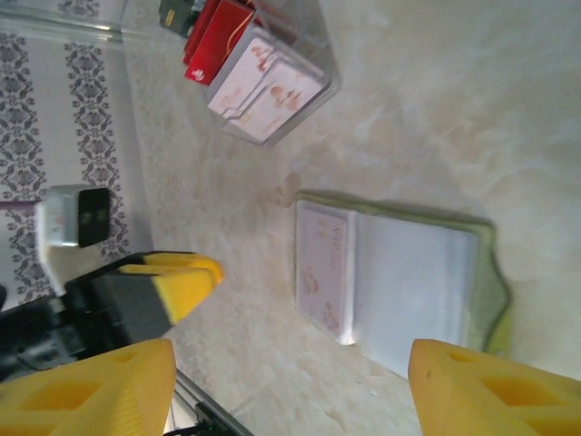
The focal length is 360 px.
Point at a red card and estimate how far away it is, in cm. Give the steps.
Position in the image: (231, 18)
Edge pixels: (203, 33), (230, 50)
Span in the image = √((230 − 203)² + (50 − 33)²) = 32 px
True span ≈ 2.1 cm
Depth = focal length × true span / span in the image = 360 × 2.1 / 32 = 23.6 cm
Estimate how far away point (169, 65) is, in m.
0.52
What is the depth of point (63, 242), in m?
0.24
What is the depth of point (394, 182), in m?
0.21
